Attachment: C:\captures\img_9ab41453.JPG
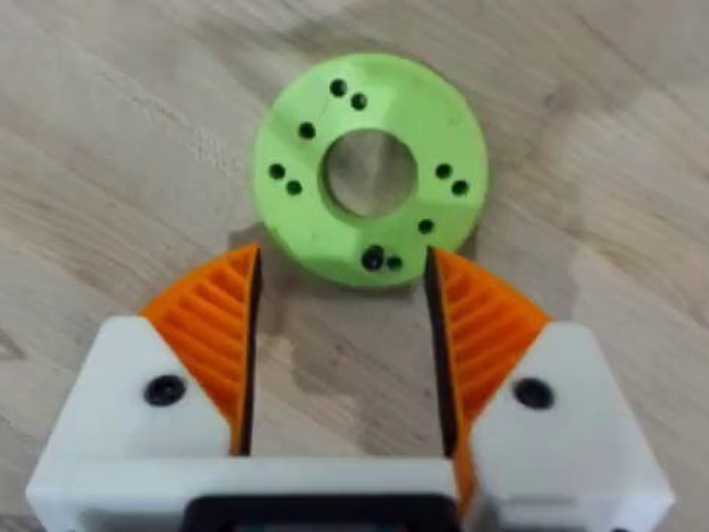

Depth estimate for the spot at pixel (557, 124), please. 21.8cm
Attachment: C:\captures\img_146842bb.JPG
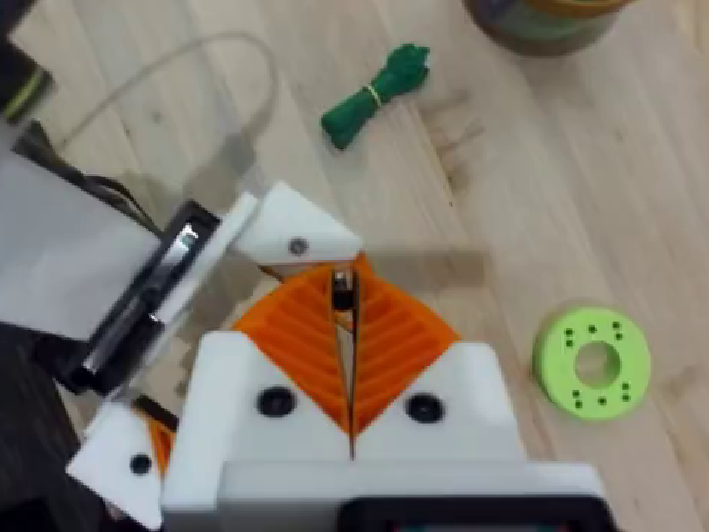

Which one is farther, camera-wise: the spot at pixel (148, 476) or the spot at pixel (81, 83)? the spot at pixel (81, 83)
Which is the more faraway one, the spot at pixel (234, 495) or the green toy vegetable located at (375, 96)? the green toy vegetable located at (375, 96)
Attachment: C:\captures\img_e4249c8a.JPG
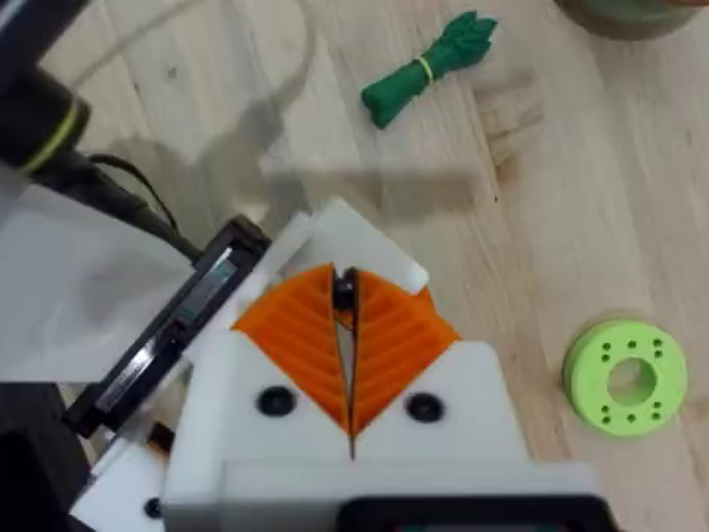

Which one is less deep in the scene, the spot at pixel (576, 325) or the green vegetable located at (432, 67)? the green vegetable located at (432, 67)
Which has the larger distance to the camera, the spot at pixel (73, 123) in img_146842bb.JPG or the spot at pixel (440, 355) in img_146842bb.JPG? the spot at pixel (73, 123) in img_146842bb.JPG
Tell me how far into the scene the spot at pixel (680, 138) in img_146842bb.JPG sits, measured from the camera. 45.4cm
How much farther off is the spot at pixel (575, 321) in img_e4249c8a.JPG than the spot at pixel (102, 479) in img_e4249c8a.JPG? 19.9cm
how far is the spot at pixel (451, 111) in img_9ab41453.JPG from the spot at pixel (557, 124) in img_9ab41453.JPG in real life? 4.9cm
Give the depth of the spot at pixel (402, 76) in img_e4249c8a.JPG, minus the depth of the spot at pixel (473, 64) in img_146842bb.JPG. -8.1cm
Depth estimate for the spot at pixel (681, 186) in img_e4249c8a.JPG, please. 41.2cm
